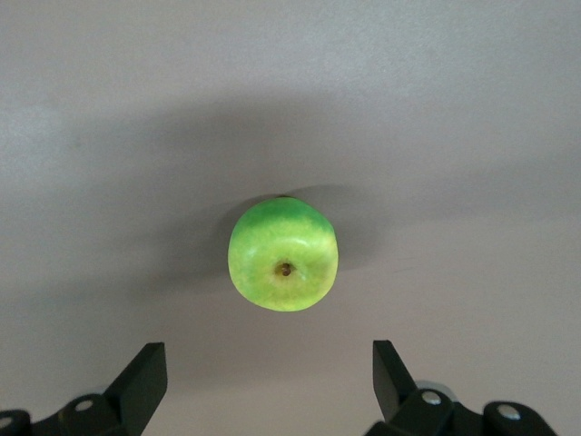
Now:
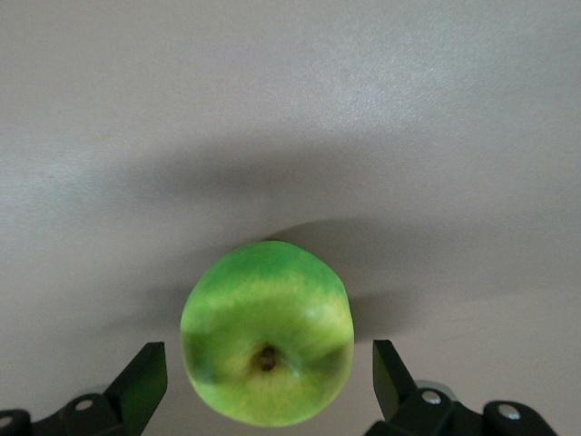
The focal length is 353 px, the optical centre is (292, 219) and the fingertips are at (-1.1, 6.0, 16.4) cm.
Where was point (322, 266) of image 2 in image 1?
[321, 215]
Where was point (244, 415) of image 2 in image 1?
[269, 302]
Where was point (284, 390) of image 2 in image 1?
[295, 287]
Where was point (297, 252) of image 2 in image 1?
[304, 205]
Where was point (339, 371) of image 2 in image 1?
[328, 278]
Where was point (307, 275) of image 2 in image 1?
[312, 219]
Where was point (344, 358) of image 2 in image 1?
[332, 271]
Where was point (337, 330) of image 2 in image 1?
[329, 252]
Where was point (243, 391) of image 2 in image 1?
[270, 287]
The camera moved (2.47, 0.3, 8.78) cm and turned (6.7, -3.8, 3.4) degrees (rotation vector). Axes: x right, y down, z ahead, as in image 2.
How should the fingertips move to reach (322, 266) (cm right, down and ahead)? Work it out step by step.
In image 1: (321, 215)
Lens distortion: small
With the camera's turn undone = (321, 215) rotated by (-6.7, 3.8, -3.4) degrees = (346, 254)
Parallax in x = 346 − 322 = 24 px
Pixels from centre = 346 − 292 = 54 px
Depth = (focal length × move right − pixels from centre × move ahead) ÷ parallax = (353 × 2.47 − 54 × 8.78) ÷ 24 = (871.91 − 474.12) ÷ 24 = 397.79 ÷ 24 = 16.6 cm
Right of the camera = (x − centre x) × depth ÷ focal length = (322 − 292) × 16.6 ÷ 353 = 1.4 cm
Down from the camera = (y − centre y) × depth ÷ focal length = (266 − 219) × 16.6 ÷ 353 = 2.2 cm
Offset = (right, down, depth) − fingertips = (1.4, 2.2, 16.6) − (-1.1, 6.0, 16.4) = (2.5, -3.8, 0.2) cm
Would the fingertips close on that exact spot? no
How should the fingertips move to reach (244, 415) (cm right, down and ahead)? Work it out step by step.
In image 1: (269, 302)
Lens distortion: small
With the camera's turn undone = (269, 302) rotated by (-6.7, 3.8, -3.4) degrees = (298, 347)
Parallax in y = 347 − 415 = -68 px
Pixels from centre = 347 − 219 = 128 px
Depth = (focal length × move down − pixels from centre × move ahead) ÷ parallax = (353 × 0.3 − 128 × 8.78) ÷ (-68) = (105.9 − 1123.84) ÷ (-68) = -1017.94 ÷ (-68) = 15.0 cm
Right of the camera = (x − centre x) × depth ÷ focal length = (244 − 292) × 15.0 ÷ 353 = -2.0 cm
Down from the camera = (y − centre y) × depth ÷ focal length = (415 − 219) × 15.0 ÷ 353 = 8.3 cm
Offset = (right, down, depth) − fingertips = (-2.0, 8.3, 15.0) − (-1.1, 6.0, 16.4) = (-0.9, 2.3, -1.4) cm
Would the fingertips close on that exact spot? no
